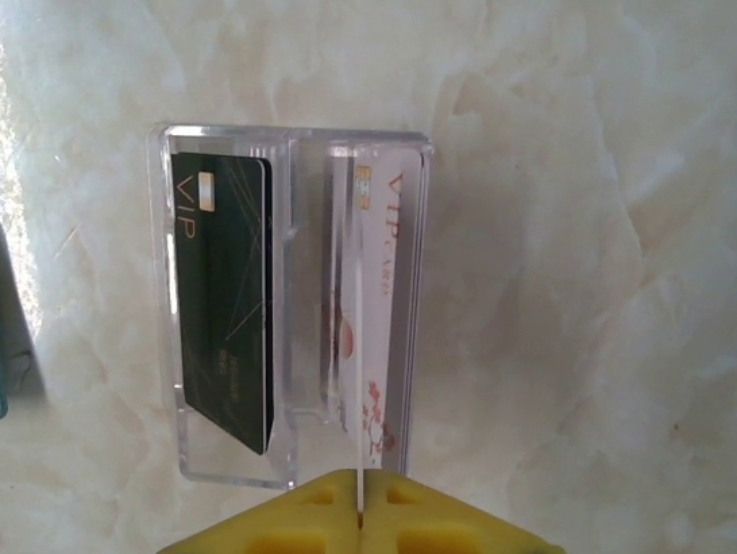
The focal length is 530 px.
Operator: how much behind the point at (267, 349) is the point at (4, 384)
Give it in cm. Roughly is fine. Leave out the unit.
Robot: 4
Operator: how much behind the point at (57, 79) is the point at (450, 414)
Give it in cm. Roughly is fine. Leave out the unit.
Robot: 4
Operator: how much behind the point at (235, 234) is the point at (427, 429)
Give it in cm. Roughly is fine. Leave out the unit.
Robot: 6
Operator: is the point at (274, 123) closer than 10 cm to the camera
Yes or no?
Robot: No.
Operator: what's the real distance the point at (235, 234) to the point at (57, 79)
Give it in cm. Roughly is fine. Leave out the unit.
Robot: 8
